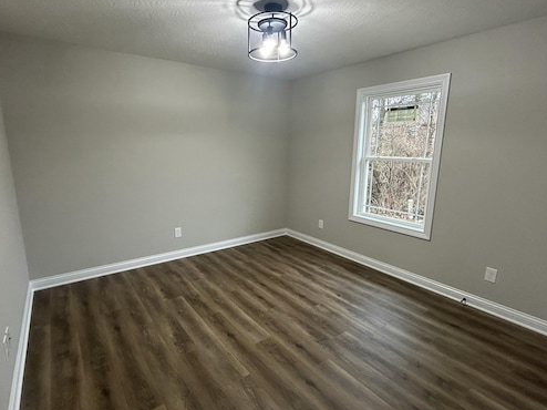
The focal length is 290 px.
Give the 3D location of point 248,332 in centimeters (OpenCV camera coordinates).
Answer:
(-21, 103, 237)

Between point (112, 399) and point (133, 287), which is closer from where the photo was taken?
point (112, 399)

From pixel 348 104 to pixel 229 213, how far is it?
217 centimetres

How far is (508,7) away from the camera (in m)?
2.15

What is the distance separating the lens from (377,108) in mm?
3593

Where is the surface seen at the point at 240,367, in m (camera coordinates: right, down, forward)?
(-0.23, 1.10, 2.00)

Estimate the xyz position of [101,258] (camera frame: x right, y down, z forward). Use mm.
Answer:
(-1989, 615, 3254)

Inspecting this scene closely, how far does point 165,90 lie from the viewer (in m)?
3.40

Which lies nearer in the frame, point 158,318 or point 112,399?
point 112,399

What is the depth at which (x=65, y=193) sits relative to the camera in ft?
9.59

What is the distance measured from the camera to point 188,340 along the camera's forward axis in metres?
2.25

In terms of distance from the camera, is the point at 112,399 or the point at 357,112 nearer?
the point at 112,399

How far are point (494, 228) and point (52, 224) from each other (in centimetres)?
423

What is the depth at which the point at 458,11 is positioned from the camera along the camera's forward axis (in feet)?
7.27

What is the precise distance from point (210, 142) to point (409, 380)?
10.7 ft

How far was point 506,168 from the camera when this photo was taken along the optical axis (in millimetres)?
2599

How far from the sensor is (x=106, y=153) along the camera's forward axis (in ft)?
10.2

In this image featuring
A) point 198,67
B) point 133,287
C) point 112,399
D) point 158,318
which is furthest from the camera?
point 198,67

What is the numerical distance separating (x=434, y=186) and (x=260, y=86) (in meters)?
2.66

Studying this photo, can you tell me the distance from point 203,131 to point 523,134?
324 cm

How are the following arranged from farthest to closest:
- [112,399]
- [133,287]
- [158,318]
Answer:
[133,287]
[158,318]
[112,399]

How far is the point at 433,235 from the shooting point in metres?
3.11

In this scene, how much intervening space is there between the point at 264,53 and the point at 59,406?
2.75 meters
